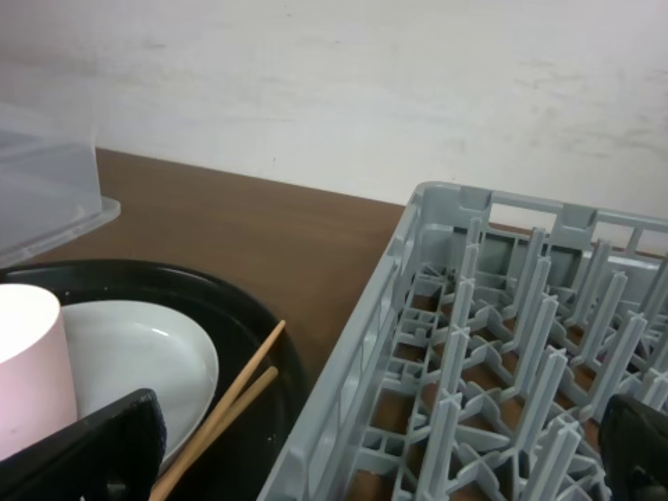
Query: In the camera's view, which way, left or right, should the chopstick at pixel (199, 443) be pushed to move it away from the gripper?
Result: left
Query: Which half of the picture (right or left) would you mask so that the part of the black tray at pixel (227, 475) stays visible?
Result: right
Query: In the camera's view, which way would the pink cup at pixel (4, 382) need to slide to line up with the chopstick at pixel (199, 443): left or right?
Result: right
